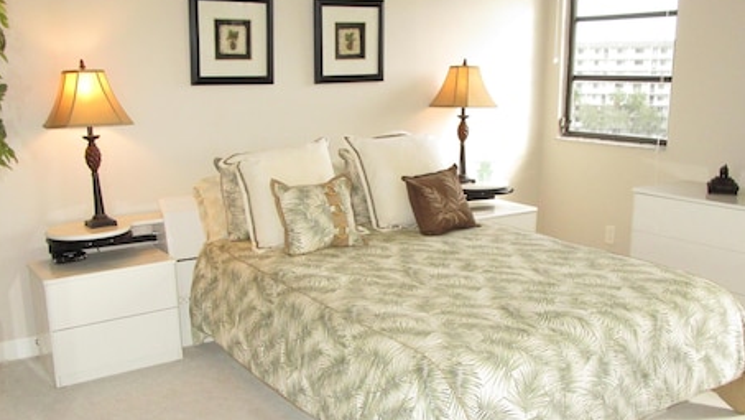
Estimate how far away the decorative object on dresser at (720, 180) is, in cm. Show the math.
Opposite edges: (706, 187), (739, 187)
Real span ≈ 18.6 cm
Span in pixels = 739 − 706 = 33 px
Focal length ≈ 750 px
Depth = focal length × real span ÷ span in pixels = 750 × 18.6 ÷ 33 = 422.7 cm
